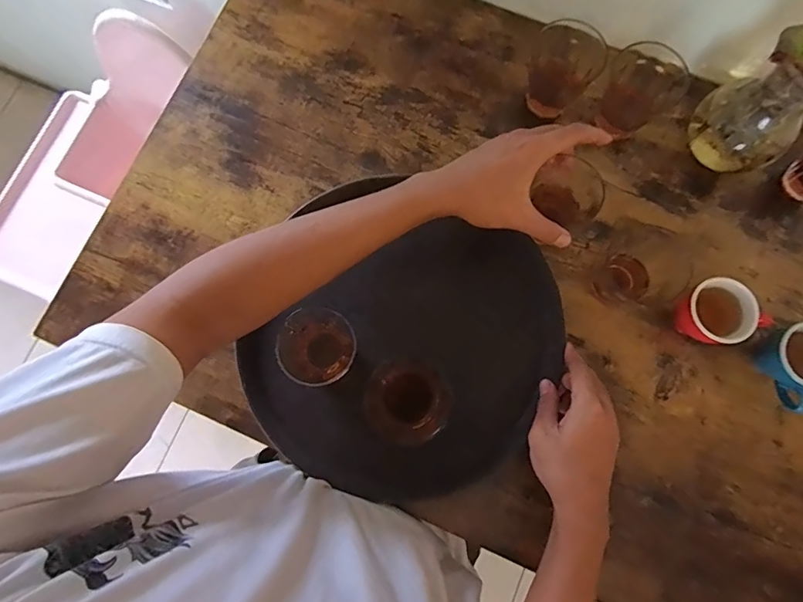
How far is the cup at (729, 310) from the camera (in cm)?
46.5
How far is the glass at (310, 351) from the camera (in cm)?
45.4
